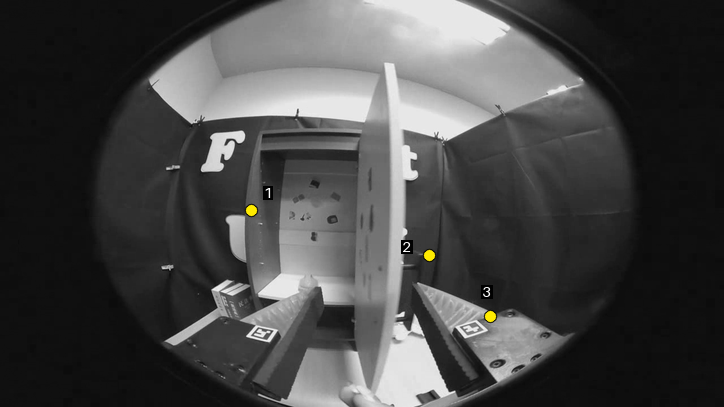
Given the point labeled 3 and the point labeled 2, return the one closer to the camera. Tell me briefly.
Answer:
Should be the point labeled 3.
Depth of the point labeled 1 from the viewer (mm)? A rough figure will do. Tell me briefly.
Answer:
Close to 497 mm.
